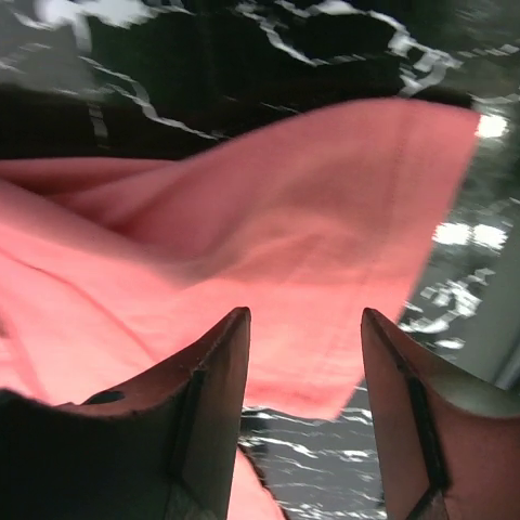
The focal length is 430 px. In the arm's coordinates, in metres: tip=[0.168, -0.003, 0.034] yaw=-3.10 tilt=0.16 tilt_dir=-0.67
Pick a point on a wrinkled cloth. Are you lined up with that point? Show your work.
Wrinkled cloth: pixel (100, 264)
Spot straight below the gripper: (313, 268)
Error right in the picture ≈ -0.080 m
Error up in the picture ≈ 0.007 m
Picture right, in the arm's axes = (cos(yaw), sin(yaw)) = (cos(-3.10), sin(-3.10)) = (-0.999, -0.042)
Picture up, in the arm's axes = (-sin(yaw), cos(yaw)) = (0.042, -0.999)
Move = error right × picture right + error up × picture up = -0.080 × (-0.999, -0.042) + 0.007 × (0.042, -0.999) = (0.080, -0.004) m
Goal = tip + move = (0.168, -0.003) + (0.080, -0.004) = (0.248, -0.007) m
Distance to move = √(0.080² + (-0.004)²) = 0.080 m
Lined up (within 0.02 m)? 0.080 ≥ 0.02, so no
